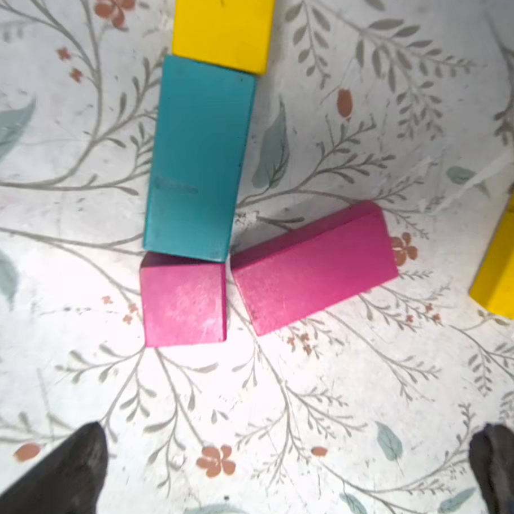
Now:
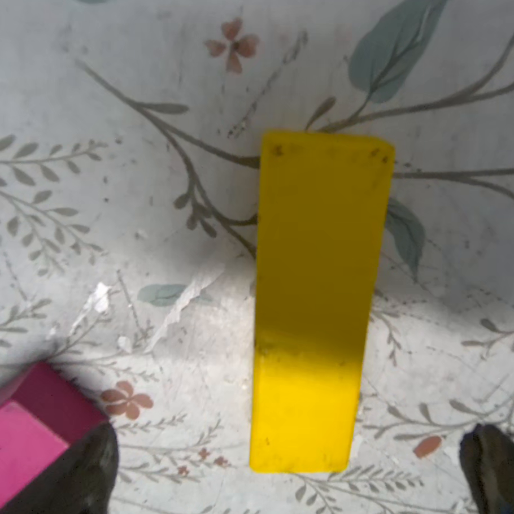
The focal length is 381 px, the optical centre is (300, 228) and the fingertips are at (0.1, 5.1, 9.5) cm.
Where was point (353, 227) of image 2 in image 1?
out of view
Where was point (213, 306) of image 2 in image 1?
[484, 194]
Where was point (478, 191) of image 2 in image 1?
out of view
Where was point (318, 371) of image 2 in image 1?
out of view
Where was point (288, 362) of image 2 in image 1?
out of view
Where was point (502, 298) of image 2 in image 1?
out of view
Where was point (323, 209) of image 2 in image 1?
out of view
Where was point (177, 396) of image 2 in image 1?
[434, 255]
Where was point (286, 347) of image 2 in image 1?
out of view
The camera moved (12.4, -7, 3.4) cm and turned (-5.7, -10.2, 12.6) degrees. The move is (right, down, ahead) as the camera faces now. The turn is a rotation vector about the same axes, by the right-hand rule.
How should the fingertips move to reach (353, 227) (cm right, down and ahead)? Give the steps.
Same point in image 1: out of view, so can't triangulate
Depth ≈ 8.9 cm
Right of the camera = (x - centre x) · depth / focal length = (353 - 300) · 8.9 / 381 = 1.2 cm
Down from the camera = (y - centre y) · depth / focal length = (227 - 228) · 8.9 / 381 = 0.0 cm
From the fingertips = (right, down, depth) - fingertips = (1.2, 0.0, 8.9) - (0.1, 5.1, 9.5) = (1.1, -5.1, -0.6) cm
Would the fingertips close on that exact spot? no
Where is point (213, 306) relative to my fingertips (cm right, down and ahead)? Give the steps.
Same point in image 1: (484, 194)
Lens distortion: small
Without the rotation = (484, 194) rotated by (5.7, 10.2, -12.6) degrees = (563, 97)
Disparity in x = 563 - 213 = 350 px
Pixels from centre = 563 - 300 = 263 px
Depth = (focal length · move right - pixels from centre · move ahead) / disparity = (381 · 12.4 - 263 · 3.4) / 350 = (4724.4 - 894.2) / 350 = 3830.2 / 350 = 10.9 cm
Right of the camera = (x - centre x) · depth / focal length = (213 - 300) · 10.9 / 381 = -2.5 cm
Down from the camera = (y - centre y) · depth / focal length = (306 - 228) · 10.9 / 381 = 2.2 cm
From the fingertips = (right, down, depth) - fingertips = (-2.5, 2.2, 10.9) - (0.1, 5.1, 9.5) = (-2.6, -2.9, 1.4) cm
Would the fingertips close on that exact spot? no
